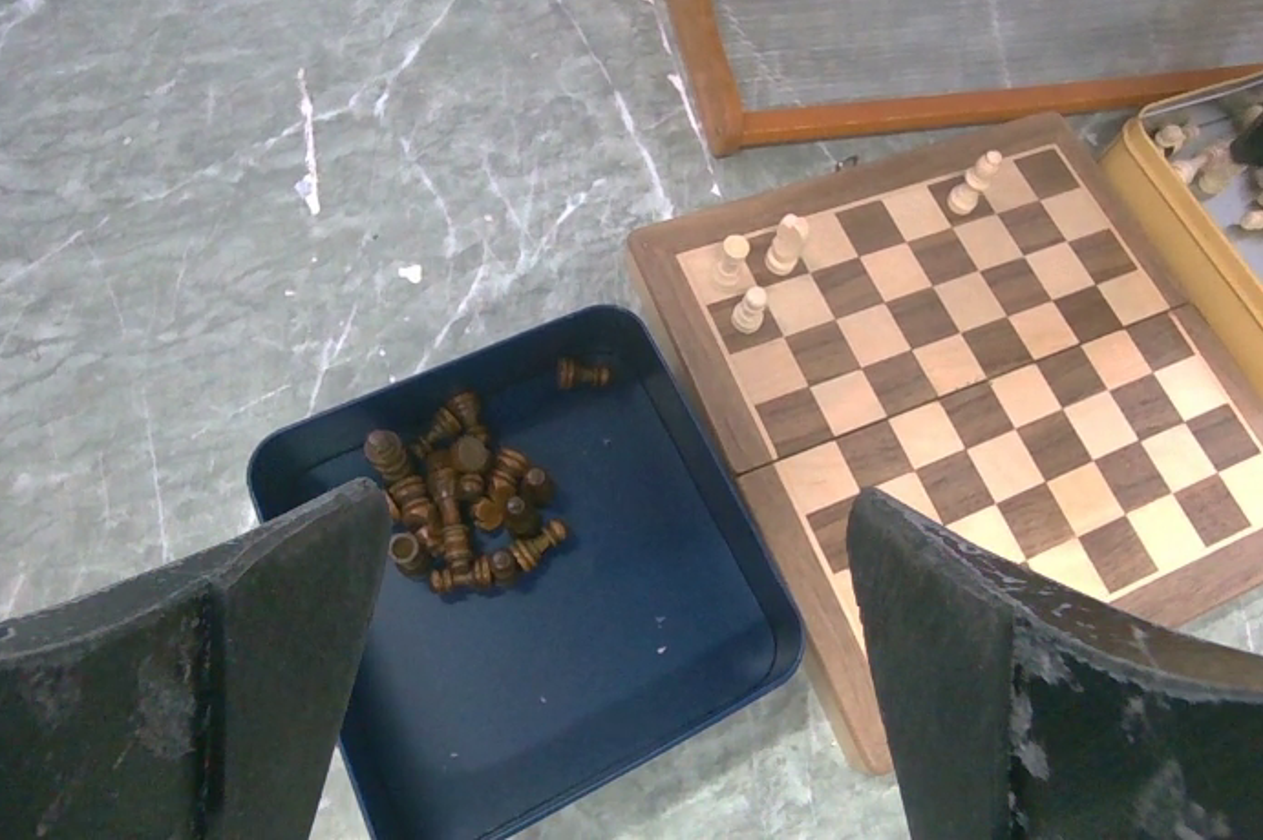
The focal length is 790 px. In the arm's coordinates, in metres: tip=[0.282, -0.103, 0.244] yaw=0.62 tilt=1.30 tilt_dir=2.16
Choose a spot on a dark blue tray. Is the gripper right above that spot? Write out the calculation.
Dark blue tray: pixel (532, 685)
Where the gripper would land: (577, 645)
Offset right in the image ≈ -0.019 m
Offset up in the image ≈ -0.018 m
Image right, in the arm's axes = (cos(yaw), sin(yaw)) = (cos(0.62), sin(0.62)) = (0.814, 0.581)
Image up, in the arm's axes = (-sin(yaw), cos(yaw)) = (-0.581, 0.814)
Move = offset right × image right + offset up × image up = -0.019 × (0.814, 0.581) + (-0.018) × (-0.581, 0.814) = (-0.005, -0.026) m
Target = tip + move = (0.282, -0.103) + (-0.005, -0.026) = (0.277, -0.129) m
Length of the move = √((-0.005)² + (-0.026)²) = 0.026 m
Lined up (within 0.02 m)? 0.026 ≥ 0.02, so no
